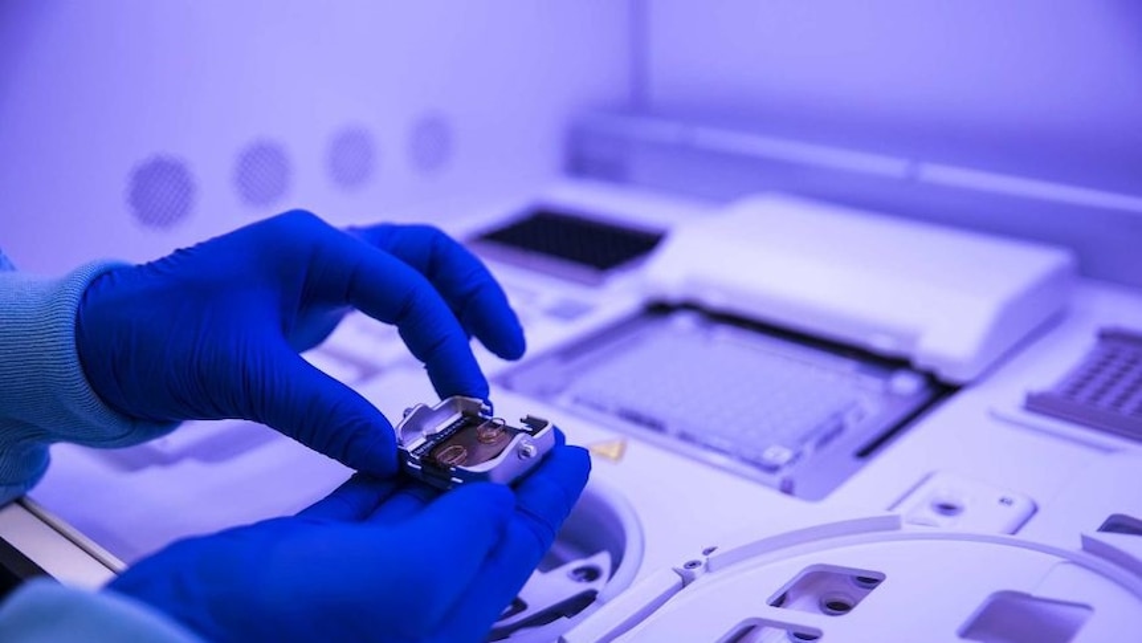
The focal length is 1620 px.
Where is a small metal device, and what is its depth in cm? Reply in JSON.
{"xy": [469, 443], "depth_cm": 63.9}
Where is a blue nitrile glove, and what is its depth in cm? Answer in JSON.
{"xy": [278, 314], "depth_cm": 65.8}
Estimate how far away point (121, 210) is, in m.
0.835
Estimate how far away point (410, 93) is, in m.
0.971
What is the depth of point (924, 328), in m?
0.788
